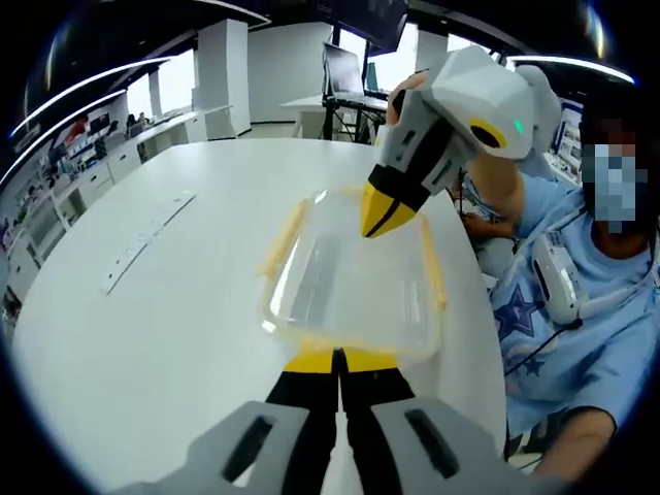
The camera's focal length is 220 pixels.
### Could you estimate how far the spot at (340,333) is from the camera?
8.2 inches

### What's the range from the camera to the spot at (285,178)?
17.8 inches

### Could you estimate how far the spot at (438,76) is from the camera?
3.7 inches

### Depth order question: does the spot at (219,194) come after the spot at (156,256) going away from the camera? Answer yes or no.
Yes

